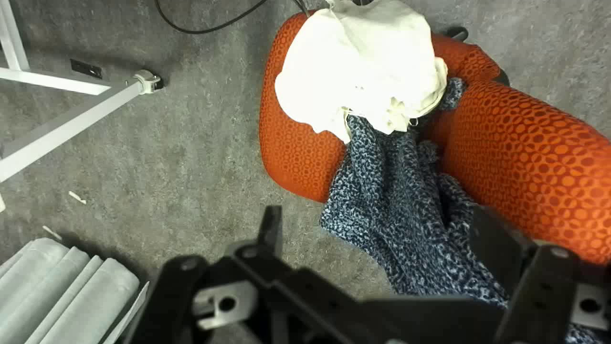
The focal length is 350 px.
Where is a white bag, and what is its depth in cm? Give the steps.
Position in the image: (357, 71)
Endpoints: (298, 32), (431, 109)
Size in pixels = sqrt((431 - 298)^2 + (109 - 32)^2) = 154 px
Physical size: about 34.1 cm
Depth = focal length * physical size / size in pixels = 350 * 34.1 / 154 = 77.5 cm
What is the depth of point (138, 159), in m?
1.727
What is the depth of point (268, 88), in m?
0.905
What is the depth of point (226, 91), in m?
1.461
